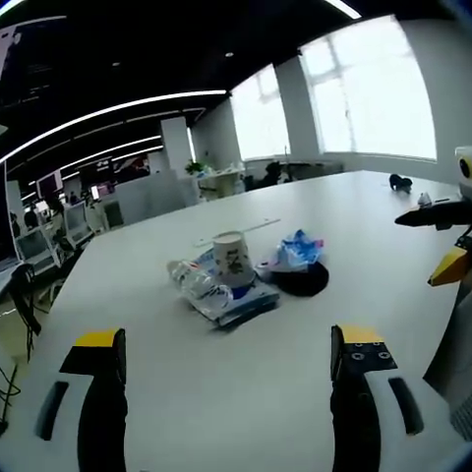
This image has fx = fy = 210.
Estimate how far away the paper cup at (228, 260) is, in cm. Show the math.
True size ≈ 5.5 cm
Edges: (216, 263), (248, 257)
Apparent size = √((248 - 216)² + (263 - 257)²) = 33 px
Depth = focal length · true size / apparent size = 210 · 5.5 / 33 = 35.0 cm
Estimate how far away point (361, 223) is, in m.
0.511
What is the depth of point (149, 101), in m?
3.473
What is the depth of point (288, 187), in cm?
117.6
